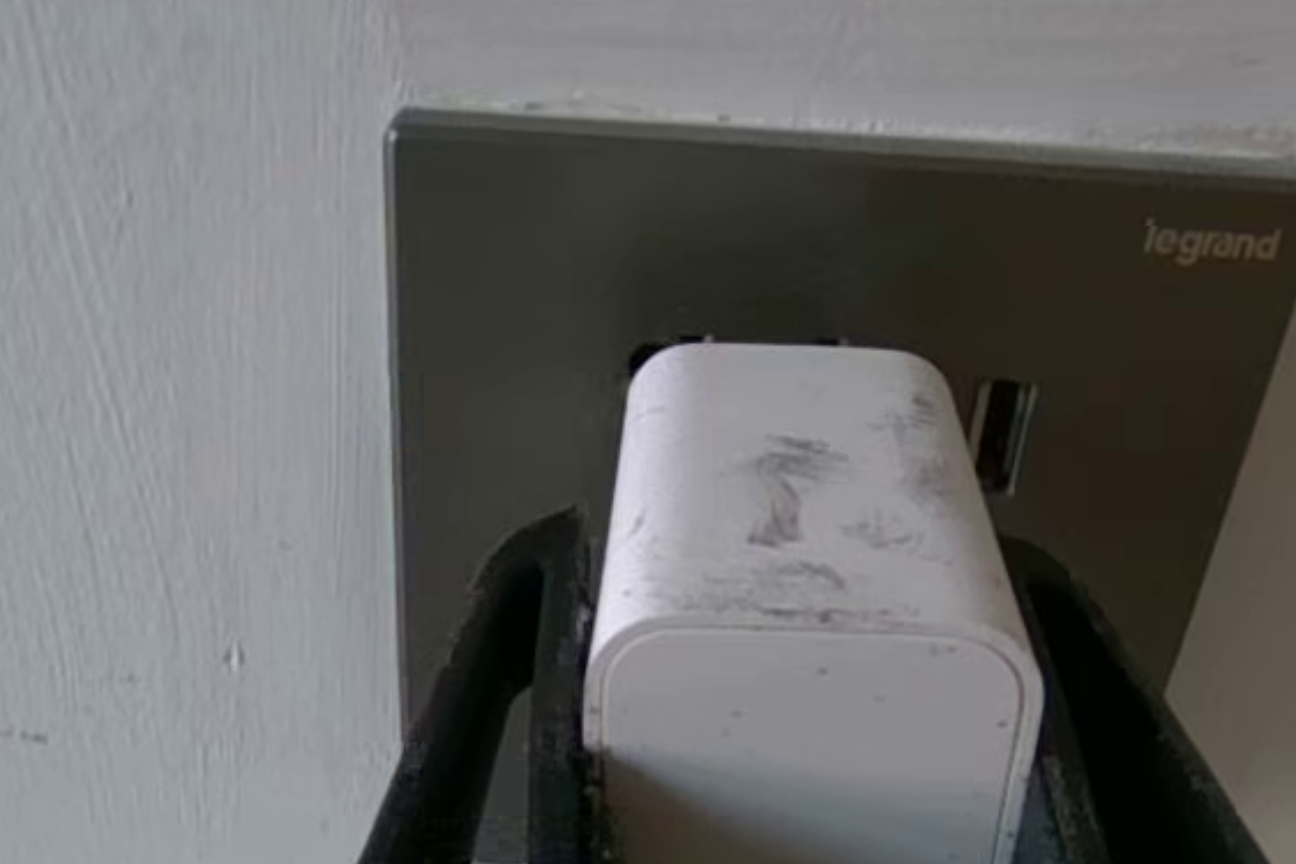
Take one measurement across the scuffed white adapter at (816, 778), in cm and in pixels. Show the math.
True span ≈ 2.8 cm
Edges: (598, 769), (1027, 788)
Span in pixels = √((1027 - 598)² + (788 - 769)²) = 429 px
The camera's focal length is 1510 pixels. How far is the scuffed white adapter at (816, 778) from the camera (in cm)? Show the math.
Depth = focal length · true span / span in pixels = 1510 · 2.8 / 429 = 9.9 cm
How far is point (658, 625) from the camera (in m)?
0.095
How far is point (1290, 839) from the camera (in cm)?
19.7
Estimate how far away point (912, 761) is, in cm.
9.8
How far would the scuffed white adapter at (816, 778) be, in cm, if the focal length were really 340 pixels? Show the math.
Depth = focal length · true span / span in pixels = 340 · 2.8 / 429 = 2.2 cm
